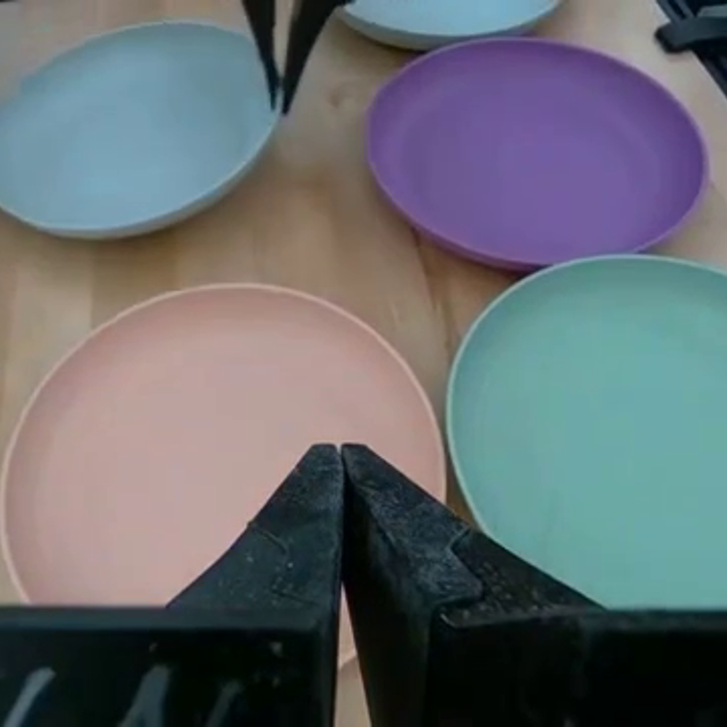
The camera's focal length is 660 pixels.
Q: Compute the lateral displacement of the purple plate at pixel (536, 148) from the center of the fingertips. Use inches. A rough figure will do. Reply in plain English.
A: Just about 6 in right.
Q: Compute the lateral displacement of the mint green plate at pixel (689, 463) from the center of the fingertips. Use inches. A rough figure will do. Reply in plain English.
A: Just about 7 in right.
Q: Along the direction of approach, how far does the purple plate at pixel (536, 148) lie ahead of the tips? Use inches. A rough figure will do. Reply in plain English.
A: I'd say 13 in.
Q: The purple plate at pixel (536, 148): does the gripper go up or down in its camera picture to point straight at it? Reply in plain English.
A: Go up.
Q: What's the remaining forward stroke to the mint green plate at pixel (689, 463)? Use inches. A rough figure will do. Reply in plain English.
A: About 7 in along the axis.
